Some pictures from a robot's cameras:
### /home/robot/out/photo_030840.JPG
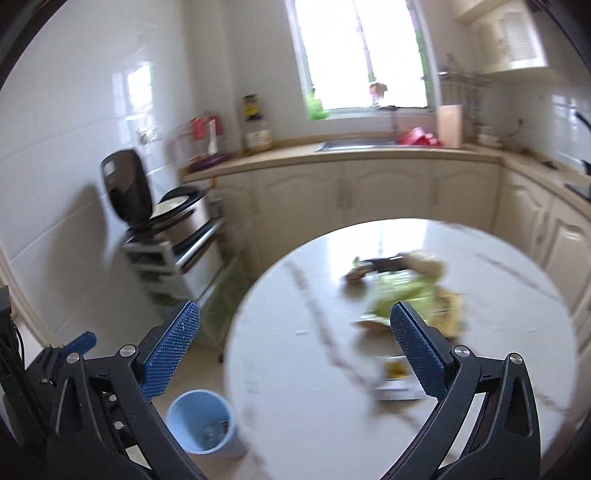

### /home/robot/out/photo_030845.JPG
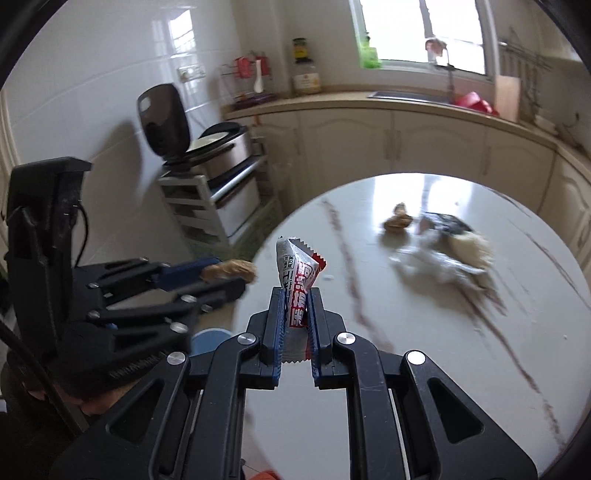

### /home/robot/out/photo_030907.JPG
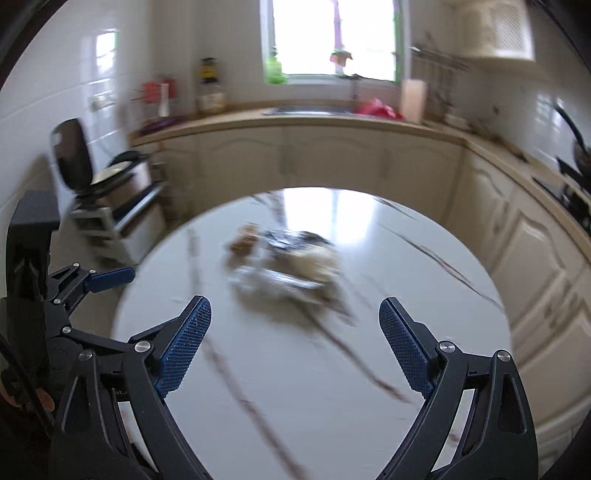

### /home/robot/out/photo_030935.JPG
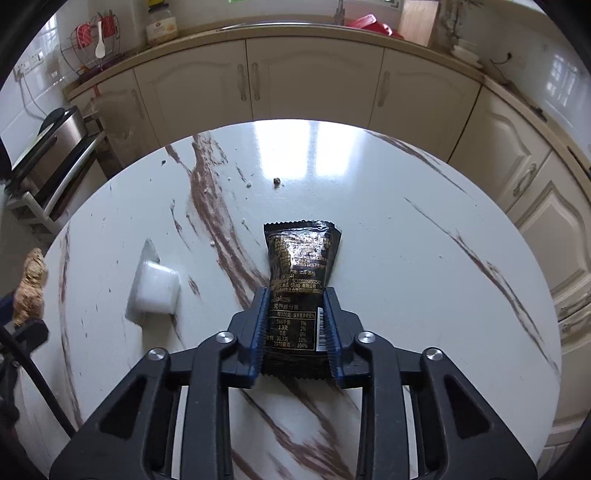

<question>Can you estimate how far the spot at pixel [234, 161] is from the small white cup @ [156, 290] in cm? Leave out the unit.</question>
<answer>13.7</answer>
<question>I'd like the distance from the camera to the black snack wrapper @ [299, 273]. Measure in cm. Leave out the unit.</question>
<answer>12.1</answer>
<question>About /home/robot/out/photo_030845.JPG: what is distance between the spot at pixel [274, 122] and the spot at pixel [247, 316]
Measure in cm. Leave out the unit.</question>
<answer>103.7</answer>
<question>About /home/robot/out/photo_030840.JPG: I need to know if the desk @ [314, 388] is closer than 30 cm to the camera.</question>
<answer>yes</answer>
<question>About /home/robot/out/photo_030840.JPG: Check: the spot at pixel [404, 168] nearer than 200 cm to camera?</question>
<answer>yes</answer>
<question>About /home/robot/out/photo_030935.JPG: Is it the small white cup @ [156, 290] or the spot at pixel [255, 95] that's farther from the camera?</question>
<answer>spot at pixel [255, 95]</answer>
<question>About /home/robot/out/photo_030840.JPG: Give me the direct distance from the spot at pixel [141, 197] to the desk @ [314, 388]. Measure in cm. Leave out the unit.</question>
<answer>74.5</answer>
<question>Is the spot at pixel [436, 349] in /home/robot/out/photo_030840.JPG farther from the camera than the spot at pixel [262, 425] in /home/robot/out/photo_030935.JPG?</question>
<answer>no</answer>
